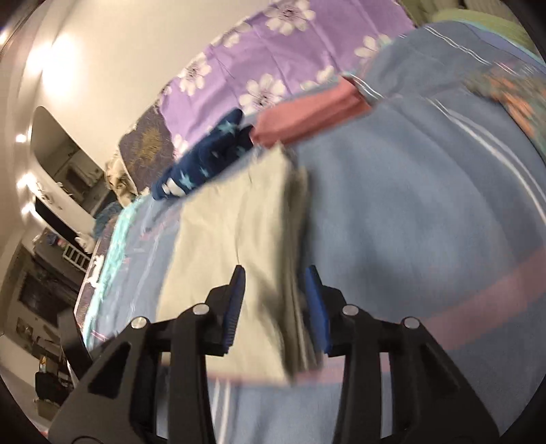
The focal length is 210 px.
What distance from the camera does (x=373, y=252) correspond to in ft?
0.482

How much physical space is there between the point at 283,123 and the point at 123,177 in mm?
1411

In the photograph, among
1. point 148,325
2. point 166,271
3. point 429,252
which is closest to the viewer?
point 148,325

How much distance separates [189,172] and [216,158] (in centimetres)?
9.1

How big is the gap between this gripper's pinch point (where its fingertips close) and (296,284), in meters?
0.047

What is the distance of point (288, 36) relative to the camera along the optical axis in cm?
68.3

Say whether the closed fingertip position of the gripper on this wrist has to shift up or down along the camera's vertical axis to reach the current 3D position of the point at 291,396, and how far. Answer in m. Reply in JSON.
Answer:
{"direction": "down", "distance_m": 0.098}

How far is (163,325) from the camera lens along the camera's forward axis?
7.1 centimetres

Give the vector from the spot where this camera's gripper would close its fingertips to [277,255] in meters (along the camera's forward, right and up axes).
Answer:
(0.053, 0.002, 0.003)

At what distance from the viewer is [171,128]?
3.398 ft

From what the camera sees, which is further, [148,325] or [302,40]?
[302,40]

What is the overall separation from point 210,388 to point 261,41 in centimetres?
113.7

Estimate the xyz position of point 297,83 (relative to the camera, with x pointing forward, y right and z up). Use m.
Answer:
(0.763, 0.099, 0.567)

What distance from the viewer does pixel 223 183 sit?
35.2 centimetres

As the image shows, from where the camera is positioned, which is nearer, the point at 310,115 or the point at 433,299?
the point at 433,299

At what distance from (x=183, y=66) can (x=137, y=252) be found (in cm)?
104.5

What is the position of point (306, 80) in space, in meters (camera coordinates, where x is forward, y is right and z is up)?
(0.743, 0.138, 0.575)

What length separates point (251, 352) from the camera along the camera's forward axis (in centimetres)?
14.5

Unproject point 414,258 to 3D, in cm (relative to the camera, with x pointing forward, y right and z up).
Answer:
(12.2, 9.8, -2.9)

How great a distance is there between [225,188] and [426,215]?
293 mm

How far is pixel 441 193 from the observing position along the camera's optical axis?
0.126m

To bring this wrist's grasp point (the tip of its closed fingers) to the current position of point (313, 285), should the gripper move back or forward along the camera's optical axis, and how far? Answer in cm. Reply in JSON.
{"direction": "back", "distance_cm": 2.7}

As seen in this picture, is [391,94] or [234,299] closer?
[234,299]

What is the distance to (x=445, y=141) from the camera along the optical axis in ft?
0.467

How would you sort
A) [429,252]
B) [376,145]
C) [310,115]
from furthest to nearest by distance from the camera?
[310,115], [376,145], [429,252]

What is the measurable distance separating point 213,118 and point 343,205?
958 mm

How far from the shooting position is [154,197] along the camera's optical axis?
2.061 ft
